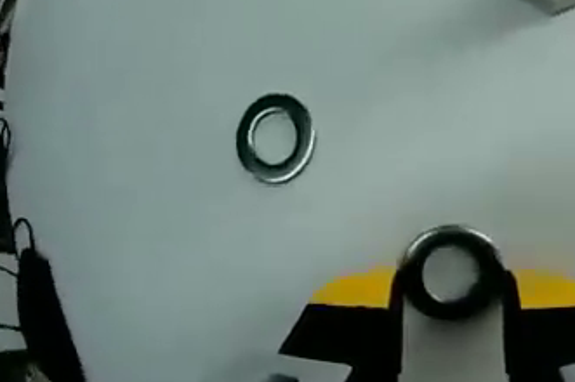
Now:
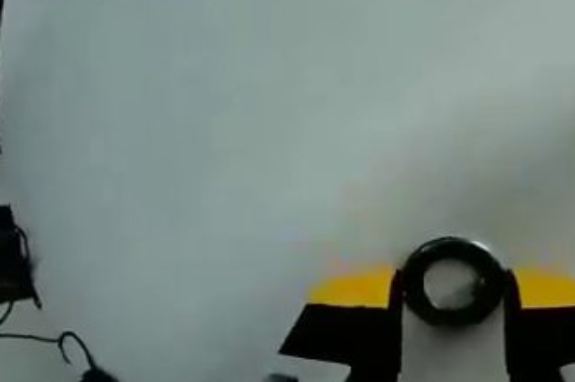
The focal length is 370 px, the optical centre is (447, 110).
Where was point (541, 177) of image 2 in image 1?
[397, 66]
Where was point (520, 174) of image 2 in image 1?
[378, 61]
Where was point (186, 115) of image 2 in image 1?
[150, 19]
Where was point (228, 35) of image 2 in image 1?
out of view
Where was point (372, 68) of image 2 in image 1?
out of view
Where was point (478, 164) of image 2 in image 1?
[344, 50]
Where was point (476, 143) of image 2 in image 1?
[346, 33]
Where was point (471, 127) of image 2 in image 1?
[344, 21]
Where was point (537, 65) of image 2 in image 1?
out of view
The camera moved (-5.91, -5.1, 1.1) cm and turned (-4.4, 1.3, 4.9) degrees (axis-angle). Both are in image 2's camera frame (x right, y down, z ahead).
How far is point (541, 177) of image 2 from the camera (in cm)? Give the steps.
Same point in image 1: (397, 66)
Lens distortion: small
Corrected for the turn = (397, 66) rotated by (4.4, -1.3, -4.9) degrees = (383, 42)
Disparity in x = 383 - 541 = -158 px
Pixels from centre = 383 - 447 = -64 px
Depth = (focal length * move right - pixels from centre * move ahead) / disparity = (370 * (-5.91) - (-64) * 1.1) / (-158) = (-2186.7 - (-70.4)) / (-158) = -2116.3 / (-158) = 13.4 cm
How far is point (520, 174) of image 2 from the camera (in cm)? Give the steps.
Same point in image 1: (378, 61)
Lens distortion: small
Corrected for the turn = (378, 61) rotated by (4.4, -1.3, -4.9) degrees = (363, 38)
Disparity in x = 363 - 520 = -157 px
Pixels from centre = 363 - 447 = -84 px
Depth = (focal length * move right - pixels from centre * move ahead) / disparity = (370 * (-5.91) - (-84) * 1.1) / (-157) = (-2186.7 - (-92.4)) / (-157) = -2094.3 / (-157) = 13.3 cm
